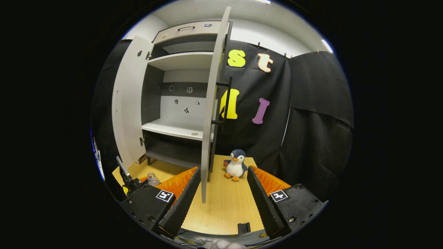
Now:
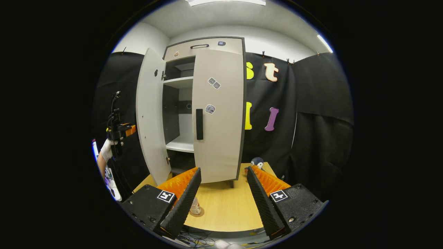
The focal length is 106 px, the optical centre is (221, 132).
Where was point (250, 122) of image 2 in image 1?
[236, 111]
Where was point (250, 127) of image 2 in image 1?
[235, 116]
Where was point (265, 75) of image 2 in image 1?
[257, 65]
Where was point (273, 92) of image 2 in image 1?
[265, 83]
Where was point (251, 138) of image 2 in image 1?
[235, 129]
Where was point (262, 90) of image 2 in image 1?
[252, 79]
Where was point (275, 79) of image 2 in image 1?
[268, 69]
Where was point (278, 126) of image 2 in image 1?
[268, 119]
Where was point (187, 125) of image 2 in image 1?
[168, 107]
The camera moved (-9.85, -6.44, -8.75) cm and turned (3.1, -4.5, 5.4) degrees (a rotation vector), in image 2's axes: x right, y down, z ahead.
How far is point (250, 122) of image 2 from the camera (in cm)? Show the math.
In image 1: (236, 111)
Lens distortion: small
Corrected for the turn = (236, 111) rotated by (-3.1, 4.5, -5.4) degrees = (243, 115)
Disparity in x = 243 - 250 = -7 px, too small to triangulate
Depth: about 101.4 cm
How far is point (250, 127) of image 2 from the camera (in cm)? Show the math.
In image 1: (235, 116)
Lens distortion: small
Corrected for the turn = (235, 116) rotated by (-3.1, 4.5, -5.4) degrees = (242, 120)
Disparity in x = 242 - 250 = -8 px, too small to triangulate
Depth: about 103.2 cm
